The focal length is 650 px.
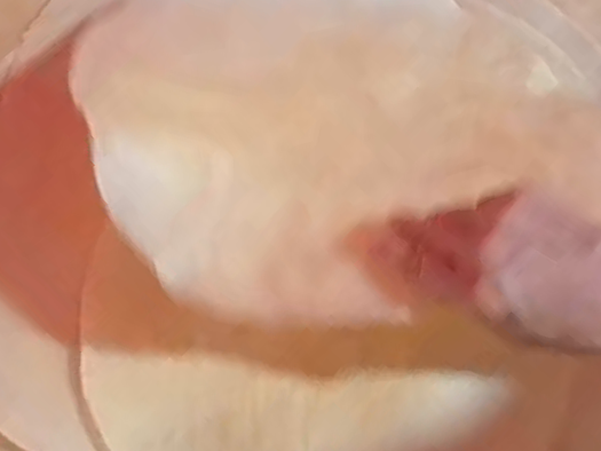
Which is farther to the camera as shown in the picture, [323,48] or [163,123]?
[323,48]

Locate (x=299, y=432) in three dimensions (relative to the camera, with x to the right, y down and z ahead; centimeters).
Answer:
(0.0, 12.8, 41.0)

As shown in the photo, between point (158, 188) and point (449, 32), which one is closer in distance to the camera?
point (158, 188)

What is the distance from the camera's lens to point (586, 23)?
55.2 centimetres

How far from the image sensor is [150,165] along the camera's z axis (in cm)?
37.6

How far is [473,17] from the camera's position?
557mm

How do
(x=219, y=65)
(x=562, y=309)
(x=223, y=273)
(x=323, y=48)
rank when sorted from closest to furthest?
(x=562, y=309)
(x=223, y=273)
(x=219, y=65)
(x=323, y=48)

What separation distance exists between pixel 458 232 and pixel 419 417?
144mm

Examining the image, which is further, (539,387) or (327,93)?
(327,93)

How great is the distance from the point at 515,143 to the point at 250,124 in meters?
0.191

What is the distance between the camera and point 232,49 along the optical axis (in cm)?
46.0

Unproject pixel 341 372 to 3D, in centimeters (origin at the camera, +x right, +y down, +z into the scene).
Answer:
(2.8, 9.6, 43.1)

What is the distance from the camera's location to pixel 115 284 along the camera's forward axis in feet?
1.518

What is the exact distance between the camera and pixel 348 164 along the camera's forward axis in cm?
43.4

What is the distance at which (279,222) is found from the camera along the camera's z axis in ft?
1.260

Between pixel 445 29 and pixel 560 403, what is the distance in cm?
31.1

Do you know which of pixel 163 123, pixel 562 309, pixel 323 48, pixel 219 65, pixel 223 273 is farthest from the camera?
pixel 323 48

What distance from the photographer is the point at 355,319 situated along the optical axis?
324 millimetres

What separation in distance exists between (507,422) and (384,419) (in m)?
0.075

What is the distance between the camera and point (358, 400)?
0.416 metres

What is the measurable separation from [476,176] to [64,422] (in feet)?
1.007

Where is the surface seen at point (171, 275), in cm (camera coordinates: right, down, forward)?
(-6.6, 2.5, 34.1)

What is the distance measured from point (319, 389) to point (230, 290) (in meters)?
0.118
